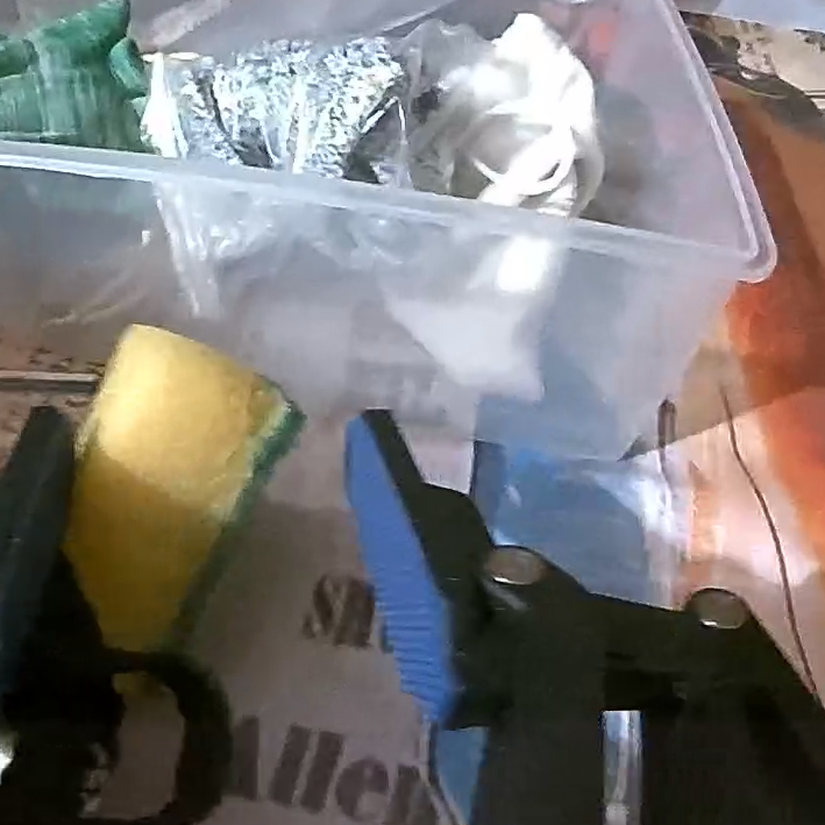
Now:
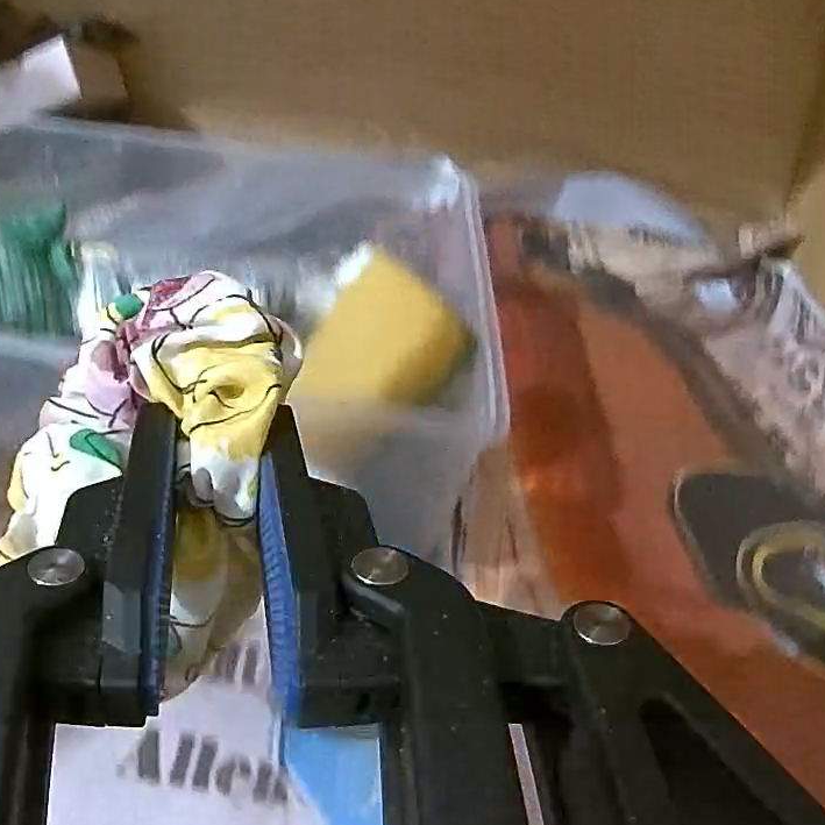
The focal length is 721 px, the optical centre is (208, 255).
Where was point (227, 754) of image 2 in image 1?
[354, 760]
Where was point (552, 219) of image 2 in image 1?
[718, 18]
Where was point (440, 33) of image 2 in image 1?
out of view
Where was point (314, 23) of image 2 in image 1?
out of view
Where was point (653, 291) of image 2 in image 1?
out of view
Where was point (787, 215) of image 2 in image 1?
out of view
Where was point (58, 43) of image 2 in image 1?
out of view
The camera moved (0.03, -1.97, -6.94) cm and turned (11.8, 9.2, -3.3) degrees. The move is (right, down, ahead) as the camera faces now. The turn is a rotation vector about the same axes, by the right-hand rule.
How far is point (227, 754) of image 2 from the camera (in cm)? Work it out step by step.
Match in image 1: (354, 760)
Lens distortion: too large to triangulate
Depth ≈ 15.8 cm
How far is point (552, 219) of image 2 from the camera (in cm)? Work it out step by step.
Match in image 1: (718, 18)
Lens distortion: too large to triangulate
Depth ≈ 40.1 cm
